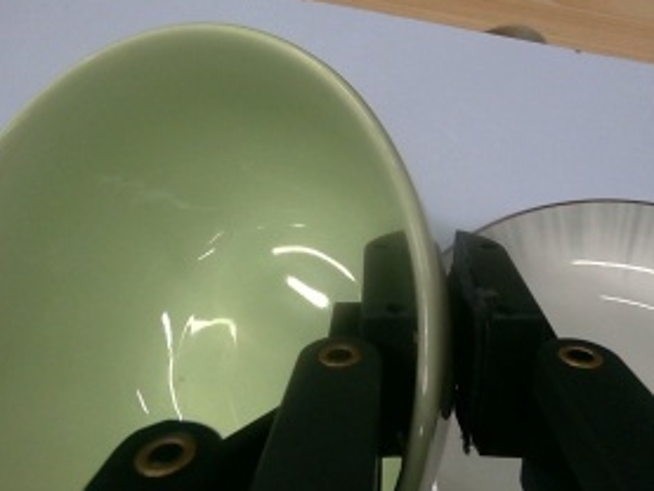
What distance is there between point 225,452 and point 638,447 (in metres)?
0.046

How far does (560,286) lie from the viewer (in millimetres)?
202

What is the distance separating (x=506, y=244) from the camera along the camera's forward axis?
204 mm

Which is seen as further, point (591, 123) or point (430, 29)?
point (430, 29)

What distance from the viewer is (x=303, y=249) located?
0.578 ft

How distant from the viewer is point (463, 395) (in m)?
0.078

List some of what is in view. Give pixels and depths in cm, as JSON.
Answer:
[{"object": "pale green bowl", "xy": [152, 289], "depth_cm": 18.6}]

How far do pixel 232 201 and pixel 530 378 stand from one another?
0.130 m

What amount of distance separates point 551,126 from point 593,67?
0.052m

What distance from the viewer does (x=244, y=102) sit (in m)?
0.148

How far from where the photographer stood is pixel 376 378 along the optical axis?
0.067m

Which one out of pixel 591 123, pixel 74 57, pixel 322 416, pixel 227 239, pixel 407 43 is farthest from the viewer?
pixel 74 57

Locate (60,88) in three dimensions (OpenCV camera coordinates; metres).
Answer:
(-0.072, -0.043, 0.147)

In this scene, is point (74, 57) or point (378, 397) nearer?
point (378, 397)

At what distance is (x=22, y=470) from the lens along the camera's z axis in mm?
151

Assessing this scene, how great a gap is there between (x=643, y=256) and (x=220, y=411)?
17.0 cm

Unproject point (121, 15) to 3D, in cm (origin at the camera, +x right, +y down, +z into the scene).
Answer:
(-16.5, -18.7, 43.7)

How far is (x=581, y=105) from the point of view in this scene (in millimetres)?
266
